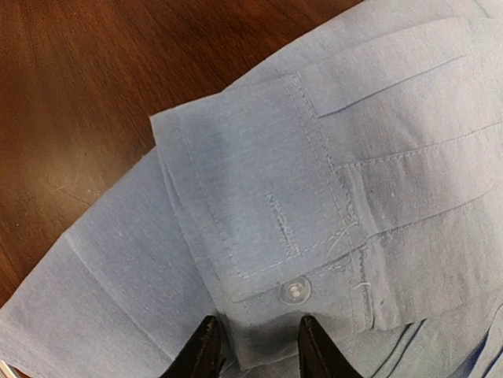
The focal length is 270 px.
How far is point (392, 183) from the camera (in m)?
0.100
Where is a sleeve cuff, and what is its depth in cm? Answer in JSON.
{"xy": [259, 213], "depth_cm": 9.5}
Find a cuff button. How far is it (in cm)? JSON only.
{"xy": [294, 290], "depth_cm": 9.4}
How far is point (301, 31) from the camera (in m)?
0.105
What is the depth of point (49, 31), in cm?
9.6
